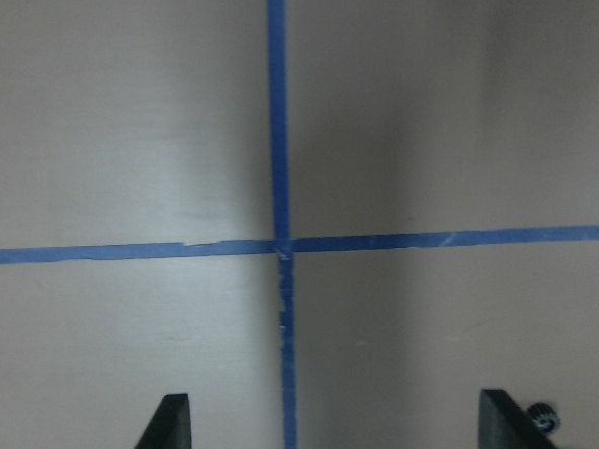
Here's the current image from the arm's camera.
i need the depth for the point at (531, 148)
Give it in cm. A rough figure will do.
29
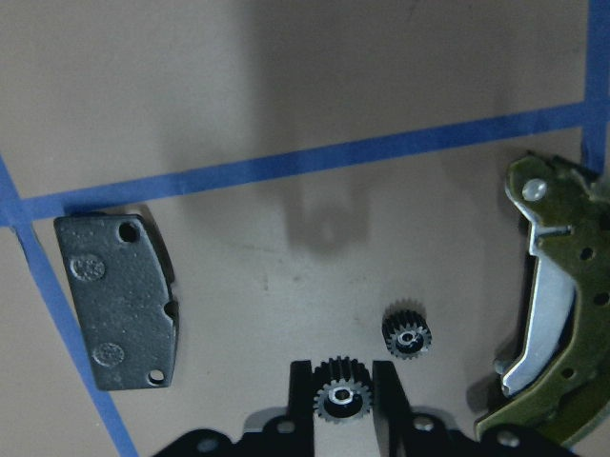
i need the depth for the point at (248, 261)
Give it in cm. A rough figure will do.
20
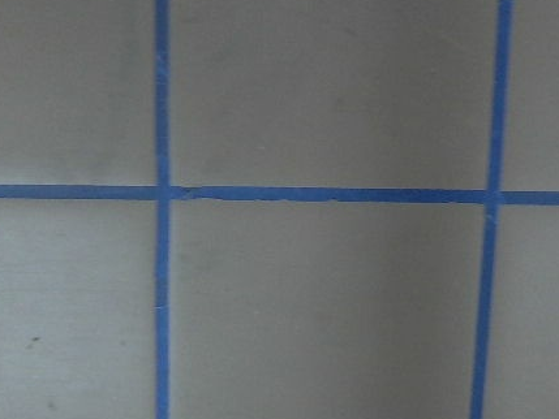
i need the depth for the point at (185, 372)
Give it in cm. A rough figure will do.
45
